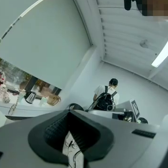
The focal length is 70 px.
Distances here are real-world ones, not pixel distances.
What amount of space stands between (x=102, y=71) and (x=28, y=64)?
2.50 m

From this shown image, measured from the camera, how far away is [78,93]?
2.40m

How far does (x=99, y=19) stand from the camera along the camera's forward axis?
1379 millimetres

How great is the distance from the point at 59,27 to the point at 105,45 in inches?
70.83

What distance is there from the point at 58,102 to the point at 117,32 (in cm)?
252.5

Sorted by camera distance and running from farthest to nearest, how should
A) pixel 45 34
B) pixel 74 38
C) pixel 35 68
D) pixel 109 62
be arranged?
pixel 109 62 → pixel 74 38 → pixel 35 68 → pixel 45 34

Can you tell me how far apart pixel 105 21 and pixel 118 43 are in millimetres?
771

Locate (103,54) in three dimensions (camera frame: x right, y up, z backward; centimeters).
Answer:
(72.3, 106.8, -247.6)

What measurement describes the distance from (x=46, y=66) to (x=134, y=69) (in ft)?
9.90

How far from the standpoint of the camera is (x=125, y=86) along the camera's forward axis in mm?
2620

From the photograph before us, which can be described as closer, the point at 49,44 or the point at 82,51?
the point at 49,44

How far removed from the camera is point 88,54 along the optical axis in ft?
6.72

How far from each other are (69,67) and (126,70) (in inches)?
91.16

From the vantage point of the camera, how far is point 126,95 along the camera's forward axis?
100.63 inches

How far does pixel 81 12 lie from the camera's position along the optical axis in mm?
1154

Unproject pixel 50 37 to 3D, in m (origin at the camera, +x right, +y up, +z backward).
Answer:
(-0.538, 0.796, -0.959)

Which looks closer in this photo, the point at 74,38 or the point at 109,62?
the point at 74,38

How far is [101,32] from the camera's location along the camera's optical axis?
1708mm

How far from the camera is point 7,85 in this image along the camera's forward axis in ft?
2.73

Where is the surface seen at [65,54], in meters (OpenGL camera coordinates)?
(-0.394, 0.646, -1.432)

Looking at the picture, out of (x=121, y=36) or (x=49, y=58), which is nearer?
(x=49, y=58)

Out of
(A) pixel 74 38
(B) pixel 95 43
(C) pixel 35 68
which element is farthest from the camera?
(B) pixel 95 43

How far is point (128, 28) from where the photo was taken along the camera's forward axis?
1373mm
